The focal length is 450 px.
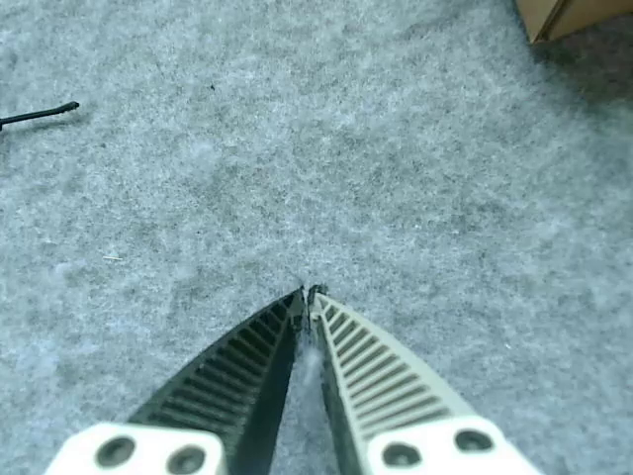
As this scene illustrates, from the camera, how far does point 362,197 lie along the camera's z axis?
0.446 feet

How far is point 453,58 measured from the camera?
133mm

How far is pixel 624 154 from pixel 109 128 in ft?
0.52

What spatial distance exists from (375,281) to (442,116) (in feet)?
0.17

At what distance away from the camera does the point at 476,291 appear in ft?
0.42

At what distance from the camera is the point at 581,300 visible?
0.12 meters

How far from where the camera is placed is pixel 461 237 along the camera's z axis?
13.0 cm

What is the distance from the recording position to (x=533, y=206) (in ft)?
0.42

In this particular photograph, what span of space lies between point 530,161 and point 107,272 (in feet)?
0.45

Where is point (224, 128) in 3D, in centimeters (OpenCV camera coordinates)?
(-3.0, -3.5, 14.5)

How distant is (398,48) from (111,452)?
0.13 metres

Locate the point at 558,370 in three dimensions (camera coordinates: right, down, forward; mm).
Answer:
(67, 37, 124)

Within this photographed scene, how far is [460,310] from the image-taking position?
129 mm

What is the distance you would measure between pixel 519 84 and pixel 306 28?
67mm

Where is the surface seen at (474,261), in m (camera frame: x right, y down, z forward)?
(0.046, 0.007, 0.129)

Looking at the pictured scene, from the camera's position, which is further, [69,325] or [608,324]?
[69,325]

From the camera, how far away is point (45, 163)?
15.7cm

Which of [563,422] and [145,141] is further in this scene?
[145,141]

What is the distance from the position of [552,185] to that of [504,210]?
1.4 cm

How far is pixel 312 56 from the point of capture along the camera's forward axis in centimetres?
14.1

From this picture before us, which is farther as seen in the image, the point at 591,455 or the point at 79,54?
the point at 79,54
